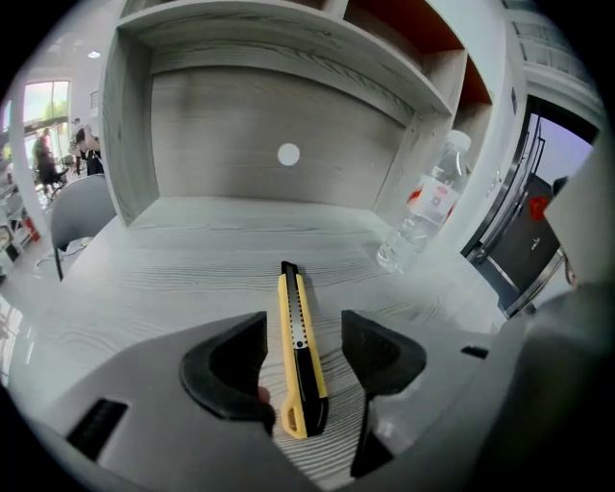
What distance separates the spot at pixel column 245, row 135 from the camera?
~0.251 m

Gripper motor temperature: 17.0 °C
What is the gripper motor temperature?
The gripper motor temperature is 17.0 °C.

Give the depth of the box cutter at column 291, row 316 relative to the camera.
~0.128 m

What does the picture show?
A gripper is positioned over a yellow and black utility knife on a light wood-grain desk, with a clear plastic bottle nearby.

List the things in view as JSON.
["utility knife", "plastic bottle", "desk", "shelves", "chair", "door", "people", "gripper jaws"]

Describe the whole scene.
A yellow and black utility knife lies on a pale wood-grain desk between the dark jaws of a gripper. A clear plastic bottle stands on the right side of the desk, below built-in shelving. A chair and people are visible in a bright room on the left, and there is a dark door on the right.

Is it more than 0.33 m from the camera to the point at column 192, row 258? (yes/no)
no

